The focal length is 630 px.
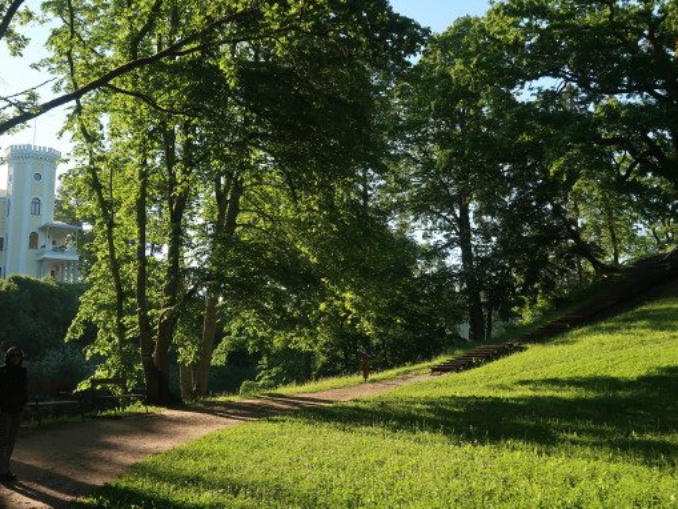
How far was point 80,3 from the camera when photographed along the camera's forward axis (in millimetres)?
17195

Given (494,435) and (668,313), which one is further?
(668,313)

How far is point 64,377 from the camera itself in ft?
131

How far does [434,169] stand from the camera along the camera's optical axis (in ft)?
98.8

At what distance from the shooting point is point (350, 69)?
14397 millimetres

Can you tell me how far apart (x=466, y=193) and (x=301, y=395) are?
16.1 meters

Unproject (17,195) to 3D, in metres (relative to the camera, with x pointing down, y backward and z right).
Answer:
(-6.18, -64.18, -33.47)

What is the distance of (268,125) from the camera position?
48.4 ft

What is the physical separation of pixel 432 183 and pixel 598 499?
26.0 metres

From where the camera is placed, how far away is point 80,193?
18.8 metres

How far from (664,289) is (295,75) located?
19803 millimetres

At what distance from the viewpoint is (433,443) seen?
9.32m

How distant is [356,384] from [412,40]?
1237 centimetres

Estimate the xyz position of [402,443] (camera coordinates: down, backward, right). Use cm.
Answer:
(281, -935, 95)

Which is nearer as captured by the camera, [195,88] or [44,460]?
[44,460]

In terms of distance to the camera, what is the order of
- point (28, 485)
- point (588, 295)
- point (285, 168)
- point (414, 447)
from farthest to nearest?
point (588, 295) > point (285, 168) > point (414, 447) > point (28, 485)

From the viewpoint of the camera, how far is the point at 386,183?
31.8 meters

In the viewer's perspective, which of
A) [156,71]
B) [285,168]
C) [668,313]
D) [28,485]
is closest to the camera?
[28,485]

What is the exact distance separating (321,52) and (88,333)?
135 ft

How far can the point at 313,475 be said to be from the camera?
7.34m

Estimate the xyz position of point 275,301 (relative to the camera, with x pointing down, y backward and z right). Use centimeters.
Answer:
(129, -1699, -175)

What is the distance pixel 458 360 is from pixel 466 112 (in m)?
12.5

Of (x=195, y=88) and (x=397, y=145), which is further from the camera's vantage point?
(x=397, y=145)
